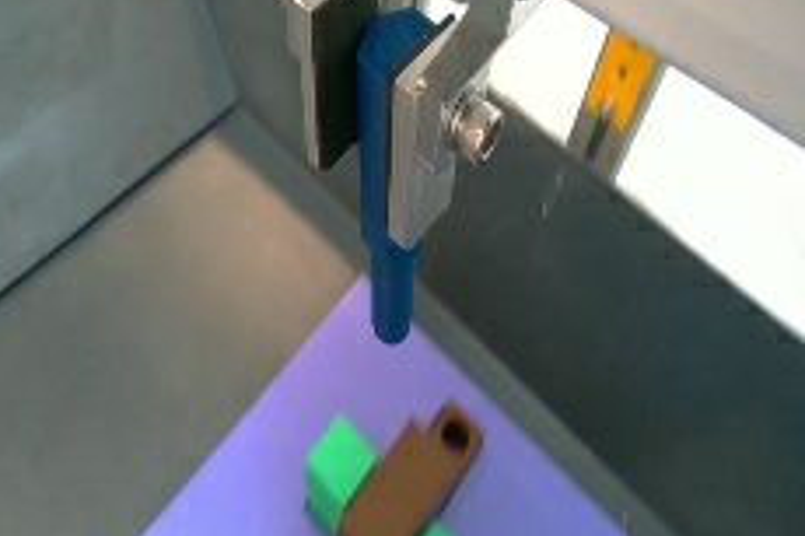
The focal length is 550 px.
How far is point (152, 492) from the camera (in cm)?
40.4
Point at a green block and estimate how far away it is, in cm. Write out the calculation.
Position in the image: (344, 457)
Edge pixels: (312, 509), (356, 433)
Size in pixels = sqrt((356 - 312)^2 + (509 - 433)^2) = 88 px
Actual size ≈ 5.0 cm
Distance = focal length * actual size / size in pixels = 550 * 5.0 / 88 = 31.2 cm
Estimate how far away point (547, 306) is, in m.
0.423
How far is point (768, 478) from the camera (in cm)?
35.2
